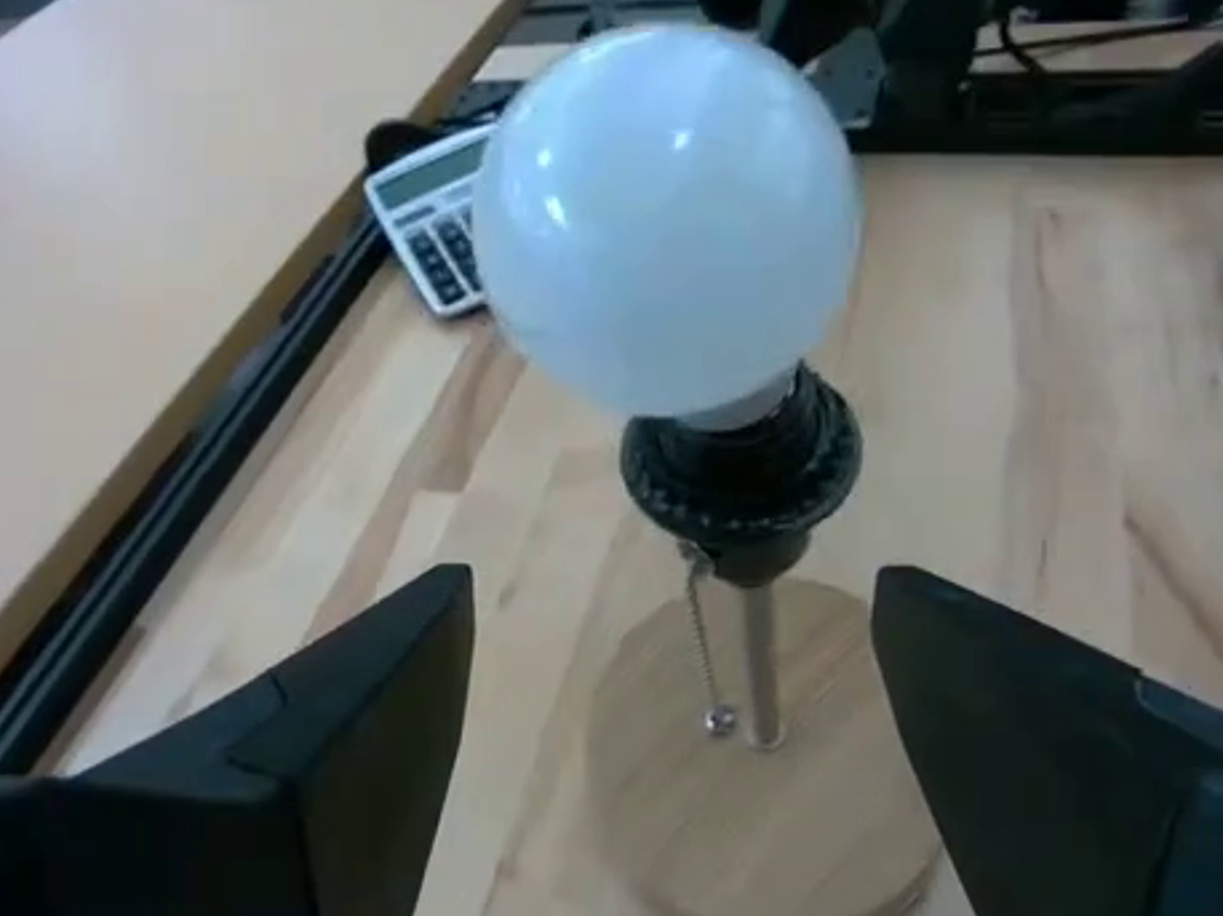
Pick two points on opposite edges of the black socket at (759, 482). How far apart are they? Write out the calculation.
True size ≈ 4.8 cm
Edges: (653, 518), (861, 449)
Size in pixels = √((861 − 653)² + (518 − 449)²) = 219 px
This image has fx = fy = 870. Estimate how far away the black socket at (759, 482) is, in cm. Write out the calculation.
Distance from the camera = focal length × true size ÷ size in pixels = 870 × 4.8 ÷ 219 = 19.1 cm
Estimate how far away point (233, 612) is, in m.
0.46
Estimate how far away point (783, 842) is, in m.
0.30
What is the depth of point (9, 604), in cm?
48.3
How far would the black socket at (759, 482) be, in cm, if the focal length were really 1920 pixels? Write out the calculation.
Distance from the camera = focal length × true size ÷ size in pixels = 1920 × 4.8 ÷ 219 = 42.1 cm
